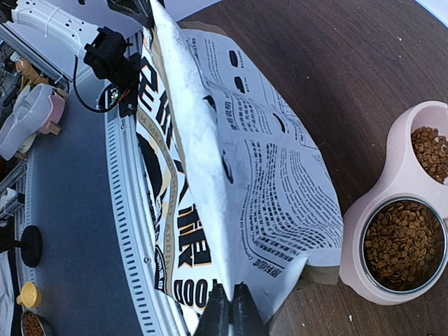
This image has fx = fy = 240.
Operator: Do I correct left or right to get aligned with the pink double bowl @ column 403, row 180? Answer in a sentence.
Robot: The side of the gripper that the pink double bowl @ column 403, row 180 is on is the right.
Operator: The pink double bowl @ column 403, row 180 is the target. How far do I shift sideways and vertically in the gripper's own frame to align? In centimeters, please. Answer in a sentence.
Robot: To center the pink double bowl @ column 403, row 180 on the tool axis, the gripper moves 21 centimeters right and 2 centimeters down.
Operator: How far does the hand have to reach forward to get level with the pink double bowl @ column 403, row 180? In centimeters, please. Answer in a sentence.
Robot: Counting only the direction the gripper points, the pink double bowl @ column 403, row 180 is ahead of the jaw tips by 15 centimeters.
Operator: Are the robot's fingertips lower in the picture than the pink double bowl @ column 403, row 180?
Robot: Yes.
